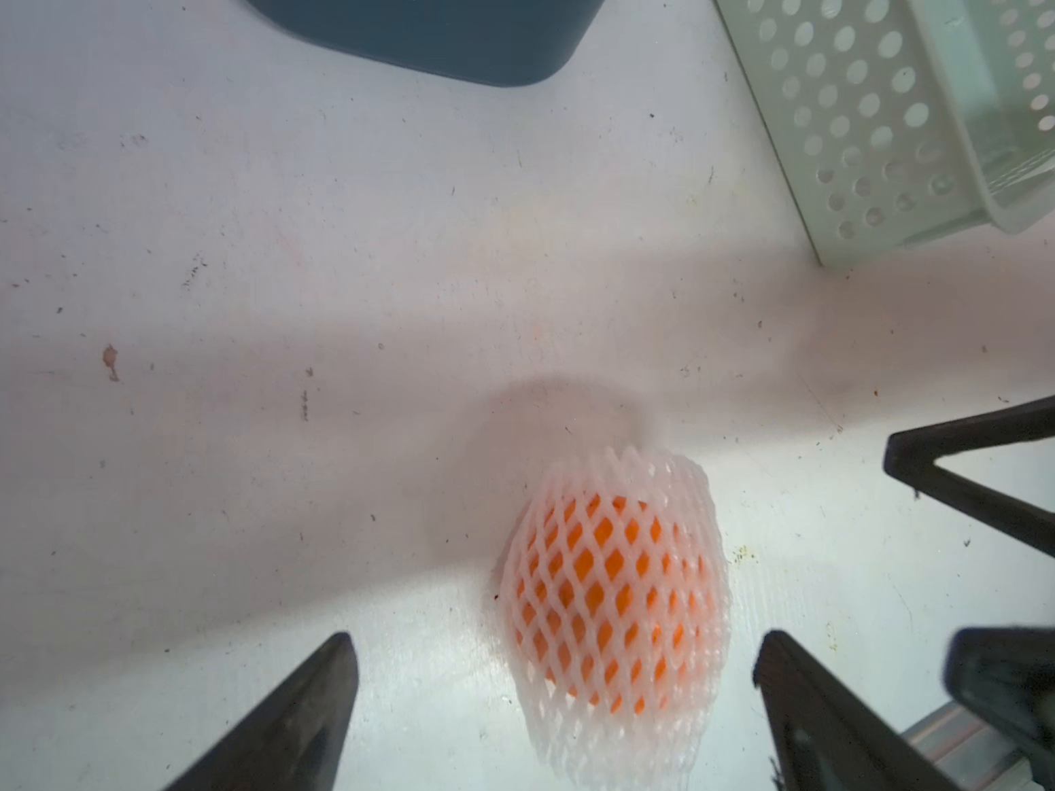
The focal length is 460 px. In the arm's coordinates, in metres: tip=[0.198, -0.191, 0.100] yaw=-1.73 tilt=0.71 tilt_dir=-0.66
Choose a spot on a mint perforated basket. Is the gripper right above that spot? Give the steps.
Mint perforated basket: pixel (946, 114)
Spot straight below the gripper: (470, 570)
Error right in the picture ~ 0.162 m
Error up in the picture ~ 0.165 m
Picture right, in the arm's axes = (cos(yaw), sin(yaw)) = (cos(-1.73), sin(-1.73)) = (-0.159, -0.987)
Picture up, in the arm's axes = (-sin(yaw), cos(yaw)) = (0.987, -0.159)
Move = error right * picture right + error up * picture up = 0.162 * (-0.159, -0.987) + 0.165 * (0.987, -0.159) = (0.137, -0.186) m
Target = tip + move = (0.198, -0.191) + (0.137, -0.186) = (0.335, -0.377) m
Length of the move = sqrt(0.137**2 + (-0.186)**2) = 0.231 m
Lined up (within 0.02 m)? 0.231 >= 0.02, so no
